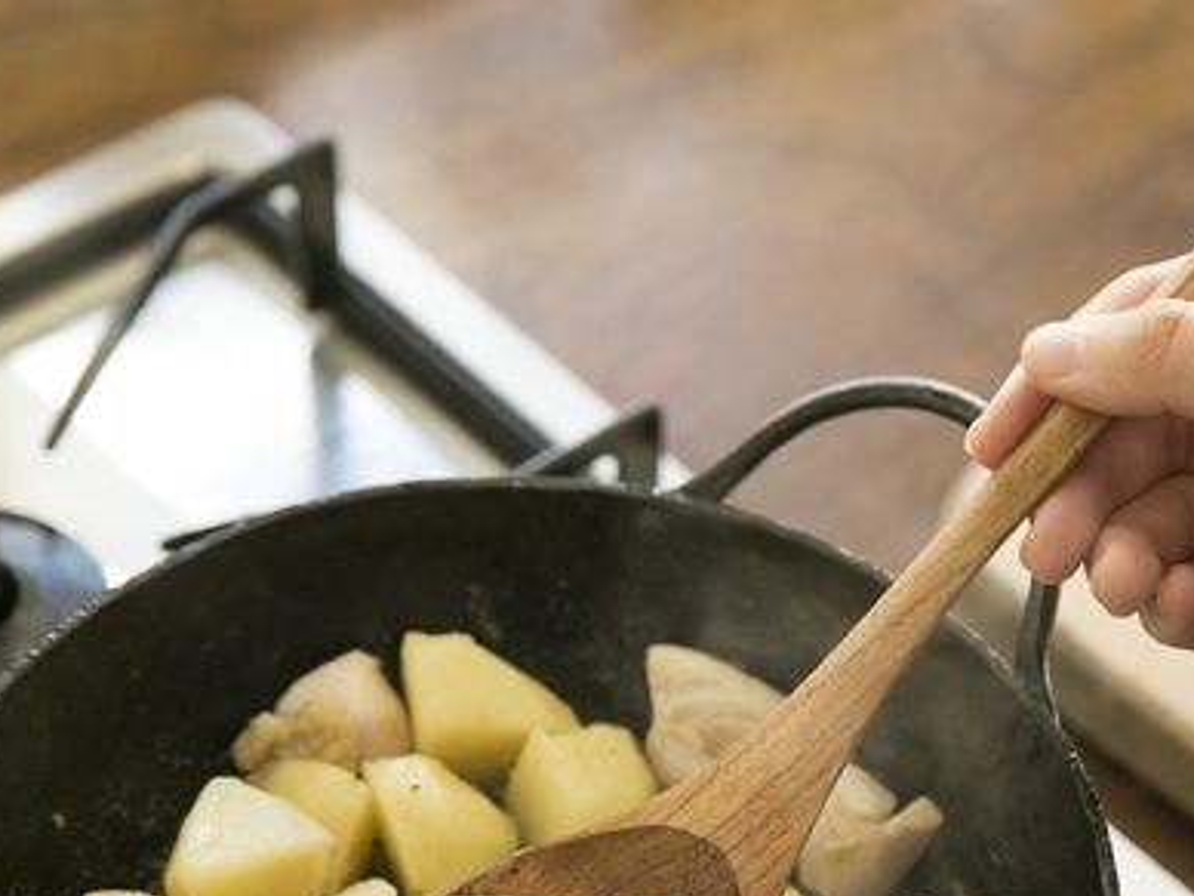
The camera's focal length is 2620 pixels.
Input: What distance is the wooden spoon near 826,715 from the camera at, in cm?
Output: about 45.3 cm
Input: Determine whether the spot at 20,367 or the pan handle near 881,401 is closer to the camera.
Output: the pan handle near 881,401
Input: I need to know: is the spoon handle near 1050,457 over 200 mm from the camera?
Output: yes
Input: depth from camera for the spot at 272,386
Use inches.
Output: about 24.1 in
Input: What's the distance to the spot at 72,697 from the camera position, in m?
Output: about 0.487 m
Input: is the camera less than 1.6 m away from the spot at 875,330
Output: yes
